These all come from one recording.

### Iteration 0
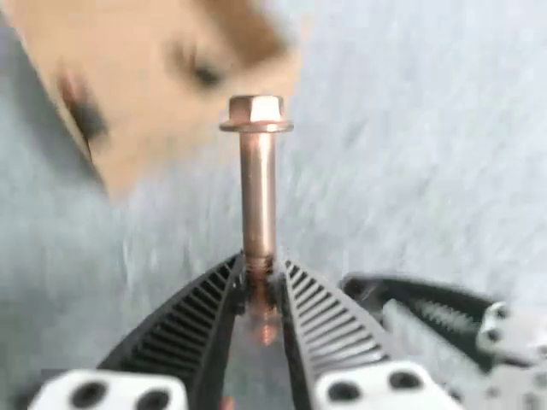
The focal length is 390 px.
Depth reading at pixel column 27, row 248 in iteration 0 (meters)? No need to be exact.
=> 0.24 m
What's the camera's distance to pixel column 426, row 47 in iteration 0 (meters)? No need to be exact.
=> 0.35 m

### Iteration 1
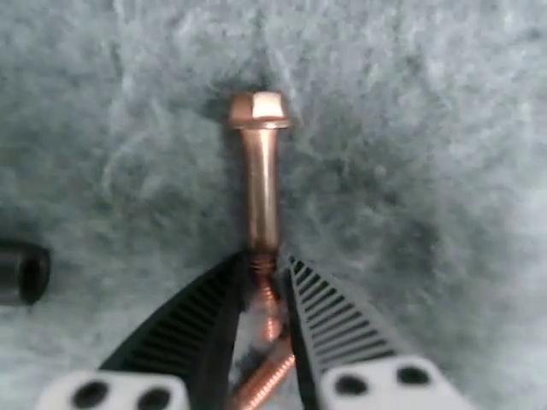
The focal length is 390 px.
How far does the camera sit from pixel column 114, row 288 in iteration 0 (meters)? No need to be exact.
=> 0.23 m

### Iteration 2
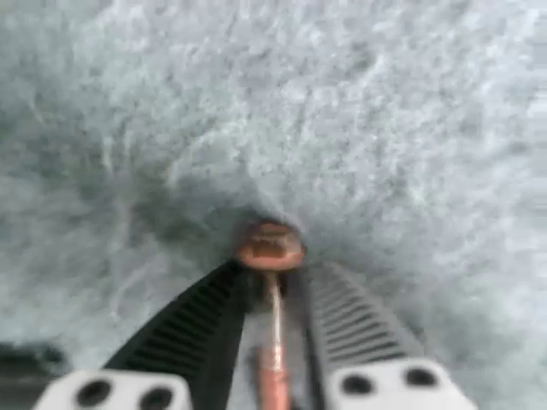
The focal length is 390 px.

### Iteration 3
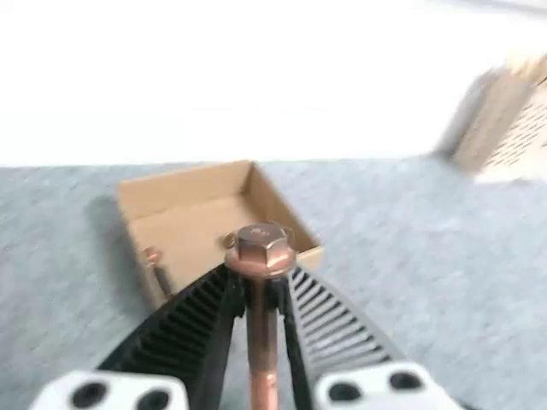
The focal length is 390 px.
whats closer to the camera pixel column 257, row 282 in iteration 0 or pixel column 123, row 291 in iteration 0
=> Pixel column 257, row 282 in iteration 0
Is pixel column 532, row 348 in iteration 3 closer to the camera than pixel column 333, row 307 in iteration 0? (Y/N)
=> N
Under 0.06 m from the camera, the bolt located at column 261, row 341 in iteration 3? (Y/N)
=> N
